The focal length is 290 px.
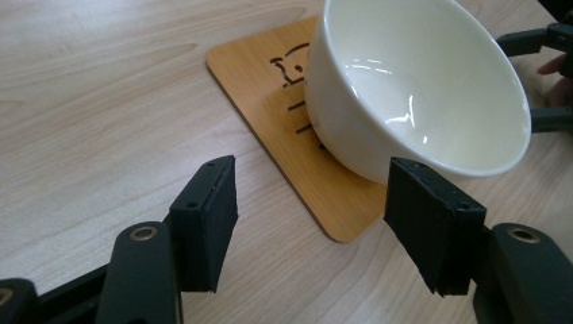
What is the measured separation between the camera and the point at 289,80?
0.622 ft

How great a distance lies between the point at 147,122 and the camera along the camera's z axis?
0.15 m

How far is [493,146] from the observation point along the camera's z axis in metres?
0.16

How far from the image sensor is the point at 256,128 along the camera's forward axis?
0.547 ft

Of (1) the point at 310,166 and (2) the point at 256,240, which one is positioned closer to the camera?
(2) the point at 256,240

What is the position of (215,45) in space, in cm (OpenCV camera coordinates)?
(-4.5, -7.4, 18.4)

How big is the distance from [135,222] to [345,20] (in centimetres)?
15.7

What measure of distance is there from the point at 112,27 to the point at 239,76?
75mm

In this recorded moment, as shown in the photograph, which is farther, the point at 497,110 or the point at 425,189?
the point at 497,110

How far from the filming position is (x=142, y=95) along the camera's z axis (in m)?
0.15

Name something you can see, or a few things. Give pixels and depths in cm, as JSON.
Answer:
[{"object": "white bowl", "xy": [411, 87], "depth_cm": 19.8}]

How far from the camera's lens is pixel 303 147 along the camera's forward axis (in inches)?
6.81

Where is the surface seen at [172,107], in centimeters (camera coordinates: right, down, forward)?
(-6.1, -3.0, 15.7)

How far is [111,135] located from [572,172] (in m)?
0.38

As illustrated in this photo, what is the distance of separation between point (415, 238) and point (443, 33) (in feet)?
0.51

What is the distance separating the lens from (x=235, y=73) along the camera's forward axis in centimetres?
17.7

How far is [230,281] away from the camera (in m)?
0.14

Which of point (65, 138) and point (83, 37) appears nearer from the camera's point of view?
point (65, 138)
